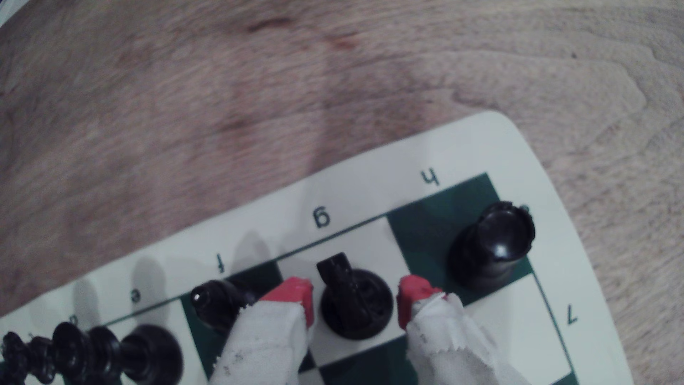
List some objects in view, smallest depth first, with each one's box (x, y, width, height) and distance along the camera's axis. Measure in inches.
- black chess rook: [190, 280, 67, 54], 3.9 in
- black chess rook: [317, 253, 77, 87], 4.2 in
- black chess rook: [448, 201, 87, 90], 4.3 in
- green and white chessboard: [0, 112, 633, 273], 5.6 in

